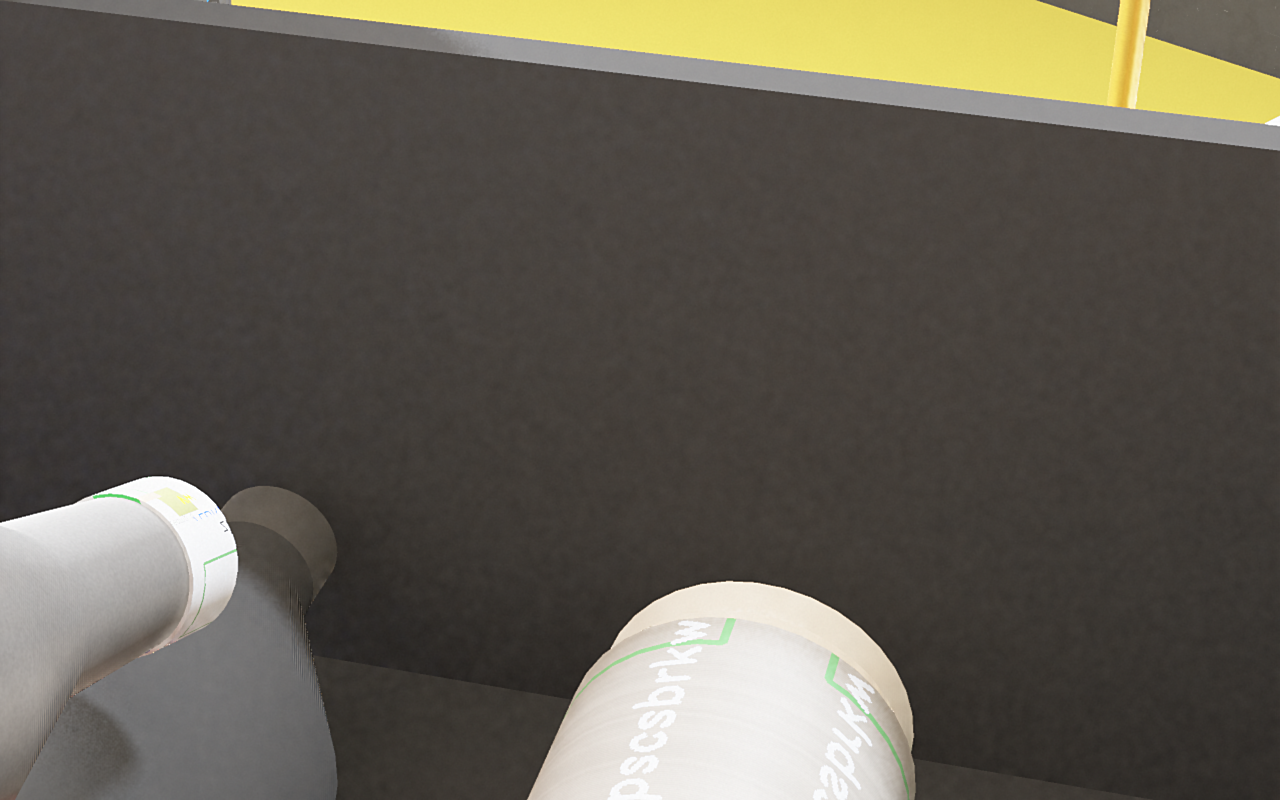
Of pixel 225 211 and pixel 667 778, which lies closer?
pixel 667 778

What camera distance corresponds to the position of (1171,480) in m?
0.512

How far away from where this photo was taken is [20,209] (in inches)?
21.69

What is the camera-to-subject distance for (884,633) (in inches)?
21.65

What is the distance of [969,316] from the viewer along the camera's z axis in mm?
505

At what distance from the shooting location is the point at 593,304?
1.725ft

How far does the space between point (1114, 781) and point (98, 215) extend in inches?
10.72

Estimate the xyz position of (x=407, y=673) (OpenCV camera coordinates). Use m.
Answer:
(-0.058, 0.069, 0.590)

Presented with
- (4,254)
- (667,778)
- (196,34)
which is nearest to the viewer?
(667,778)

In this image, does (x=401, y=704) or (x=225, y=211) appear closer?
(x=225, y=211)

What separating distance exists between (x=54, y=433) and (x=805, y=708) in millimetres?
219

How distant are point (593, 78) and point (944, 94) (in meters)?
0.074

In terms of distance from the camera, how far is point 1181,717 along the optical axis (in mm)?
541

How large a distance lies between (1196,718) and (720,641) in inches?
5.15

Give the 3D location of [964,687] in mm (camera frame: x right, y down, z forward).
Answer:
(76, 67, 552)

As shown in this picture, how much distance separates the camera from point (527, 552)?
0.564 m

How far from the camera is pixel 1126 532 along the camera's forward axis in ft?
1.710

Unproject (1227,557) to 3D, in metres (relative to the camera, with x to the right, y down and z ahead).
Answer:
(0.129, 0.035, 0.518)

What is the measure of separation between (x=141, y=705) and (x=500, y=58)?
15.7cm

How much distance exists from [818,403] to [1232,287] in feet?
0.308

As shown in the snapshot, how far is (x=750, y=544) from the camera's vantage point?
547 millimetres

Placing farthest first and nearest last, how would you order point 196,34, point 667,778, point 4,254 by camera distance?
1. point 4,254
2. point 196,34
3. point 667,778
